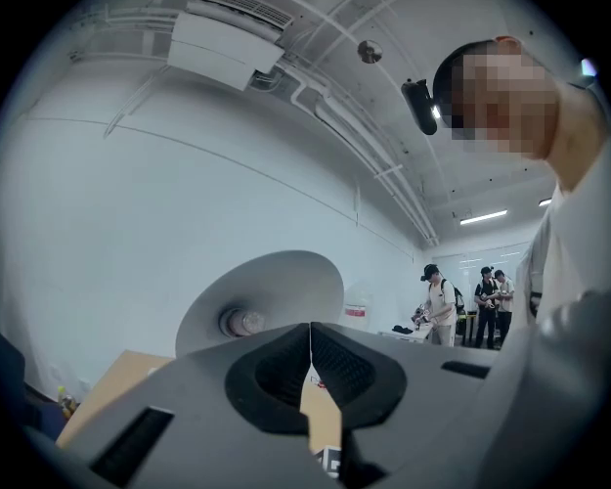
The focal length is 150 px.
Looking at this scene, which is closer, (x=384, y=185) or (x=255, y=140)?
(x=255, y=140)

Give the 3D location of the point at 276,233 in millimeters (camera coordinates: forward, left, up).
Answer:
(1098, 221, 85)

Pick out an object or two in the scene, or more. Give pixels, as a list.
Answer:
- bulb [240,322]

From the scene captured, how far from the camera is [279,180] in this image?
3.929 feet

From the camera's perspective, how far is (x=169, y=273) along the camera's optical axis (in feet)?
2.11

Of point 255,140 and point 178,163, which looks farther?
point 255,140

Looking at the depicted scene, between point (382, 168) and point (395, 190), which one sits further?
point (395, 190)

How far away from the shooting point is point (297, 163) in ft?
4.48

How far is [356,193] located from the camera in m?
1.94

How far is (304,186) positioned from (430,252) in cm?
487.3

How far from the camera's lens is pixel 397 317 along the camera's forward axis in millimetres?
2179

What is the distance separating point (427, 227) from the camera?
2996 millimetres

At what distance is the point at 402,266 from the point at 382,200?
4.388 ft

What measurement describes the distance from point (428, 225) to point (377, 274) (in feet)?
7.08

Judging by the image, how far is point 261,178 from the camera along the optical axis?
109.9cm

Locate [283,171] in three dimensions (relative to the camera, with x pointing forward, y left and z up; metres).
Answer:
(1.246, 0.194, 0.658)

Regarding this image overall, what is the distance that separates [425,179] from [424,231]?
1.24 m

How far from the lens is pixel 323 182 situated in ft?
5.06
